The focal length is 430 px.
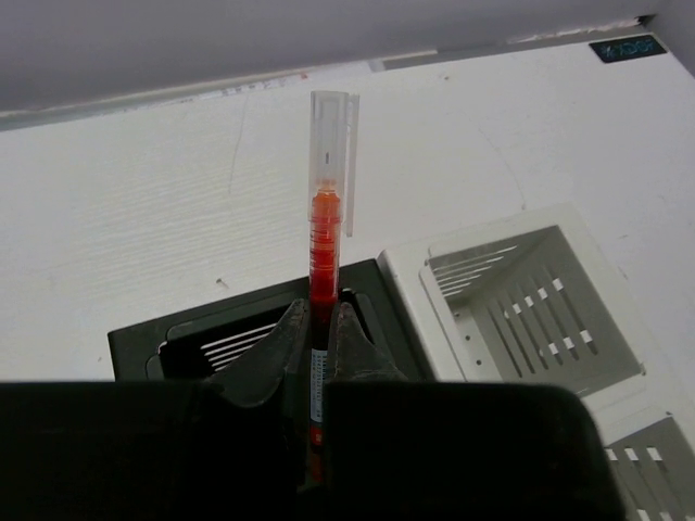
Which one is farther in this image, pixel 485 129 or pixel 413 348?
pixel 485 129

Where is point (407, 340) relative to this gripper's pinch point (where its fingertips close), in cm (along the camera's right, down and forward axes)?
(3.3, 1.3, 2.0)

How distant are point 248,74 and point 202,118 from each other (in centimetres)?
7.8

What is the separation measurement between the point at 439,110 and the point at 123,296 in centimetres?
32.0

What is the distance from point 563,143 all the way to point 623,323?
11.27 inches

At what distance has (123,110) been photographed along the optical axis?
0.358 m

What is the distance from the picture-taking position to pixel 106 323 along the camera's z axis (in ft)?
0.907

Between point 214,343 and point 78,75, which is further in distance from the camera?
point 78,75

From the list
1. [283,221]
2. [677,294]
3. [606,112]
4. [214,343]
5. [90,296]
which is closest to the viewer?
[214,343]

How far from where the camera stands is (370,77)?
412 millimetres

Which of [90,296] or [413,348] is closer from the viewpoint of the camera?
[413,348]

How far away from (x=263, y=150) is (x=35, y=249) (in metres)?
0.180

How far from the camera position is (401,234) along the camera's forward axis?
341 millimetres

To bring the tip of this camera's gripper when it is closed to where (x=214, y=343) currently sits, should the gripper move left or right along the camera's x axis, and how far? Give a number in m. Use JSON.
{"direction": "left", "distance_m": 0.044}

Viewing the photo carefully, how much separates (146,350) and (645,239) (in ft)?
1.380

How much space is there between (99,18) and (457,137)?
307 millimetres

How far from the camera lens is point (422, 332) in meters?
0.171

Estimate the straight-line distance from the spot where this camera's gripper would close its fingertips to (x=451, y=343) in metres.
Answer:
0.056

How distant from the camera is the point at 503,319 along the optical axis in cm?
26.8

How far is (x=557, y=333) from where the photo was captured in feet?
0.731

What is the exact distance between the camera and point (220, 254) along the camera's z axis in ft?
1.015

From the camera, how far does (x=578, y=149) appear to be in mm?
417

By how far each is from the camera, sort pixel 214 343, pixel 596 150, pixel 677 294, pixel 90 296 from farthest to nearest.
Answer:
pixel 596 150 > pixel 677 294 > pixel 90 296 > pixel 214 343

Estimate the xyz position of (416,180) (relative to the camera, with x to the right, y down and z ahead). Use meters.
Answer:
(0.066, -0.072, 0.367)

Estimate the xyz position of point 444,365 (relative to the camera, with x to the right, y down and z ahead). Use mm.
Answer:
(41, 39, 166)

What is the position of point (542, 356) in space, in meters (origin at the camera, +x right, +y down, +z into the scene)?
(0.118, 0.053, 0.245)

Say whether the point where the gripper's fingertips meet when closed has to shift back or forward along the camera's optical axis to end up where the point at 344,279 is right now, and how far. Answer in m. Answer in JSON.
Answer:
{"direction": "forward", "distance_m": 0.024}
